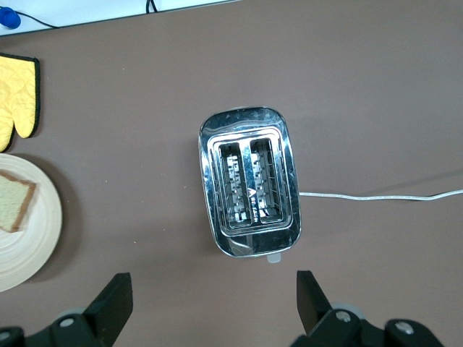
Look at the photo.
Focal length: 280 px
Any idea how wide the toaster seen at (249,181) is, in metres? About 0.155 m.
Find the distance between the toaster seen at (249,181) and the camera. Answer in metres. About 0.460 m.
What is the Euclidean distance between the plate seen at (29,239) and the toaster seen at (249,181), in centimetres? About 53.3 cm.
